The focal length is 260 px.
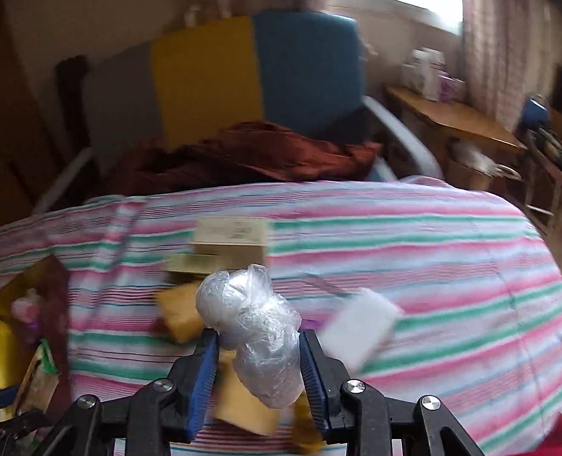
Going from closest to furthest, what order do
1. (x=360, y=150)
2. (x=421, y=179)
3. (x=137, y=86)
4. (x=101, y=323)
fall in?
(x=101, y=323)
(x=421, y=179)
(x=360, y=150)
(x=137, y=86)

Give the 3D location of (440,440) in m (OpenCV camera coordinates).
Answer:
(0.044, 0.052, 0.041)

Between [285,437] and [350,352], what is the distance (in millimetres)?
110

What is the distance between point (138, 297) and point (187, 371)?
300 millimetres

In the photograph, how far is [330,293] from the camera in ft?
1.05

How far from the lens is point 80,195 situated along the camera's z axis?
2.873 ft

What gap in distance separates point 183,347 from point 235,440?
0.13 metres

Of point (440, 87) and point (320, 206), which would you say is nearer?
point (320, 206)

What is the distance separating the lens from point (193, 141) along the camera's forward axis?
0.93 metres

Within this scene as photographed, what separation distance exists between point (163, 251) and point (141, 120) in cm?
76.3

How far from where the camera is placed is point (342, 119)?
897mm

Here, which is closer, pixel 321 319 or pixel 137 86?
pixel 321 319

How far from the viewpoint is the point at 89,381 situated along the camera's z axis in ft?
0.72

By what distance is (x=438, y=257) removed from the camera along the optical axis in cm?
35.3

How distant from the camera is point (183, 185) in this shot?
55.4 cm

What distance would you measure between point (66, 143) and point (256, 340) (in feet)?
5.50

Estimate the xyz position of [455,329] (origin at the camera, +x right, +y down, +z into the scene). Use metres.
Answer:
(0.233, 0.120, 0.267)

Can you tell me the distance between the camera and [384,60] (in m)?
1.00

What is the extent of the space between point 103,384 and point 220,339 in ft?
0.85

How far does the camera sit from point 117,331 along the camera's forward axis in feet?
0.91

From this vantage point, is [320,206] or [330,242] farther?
[320,206]

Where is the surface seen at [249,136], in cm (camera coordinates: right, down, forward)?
(-6.9, -21.5, 57.8)

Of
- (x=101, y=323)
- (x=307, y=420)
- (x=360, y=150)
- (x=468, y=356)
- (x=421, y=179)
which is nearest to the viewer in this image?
(x=307, y=420)
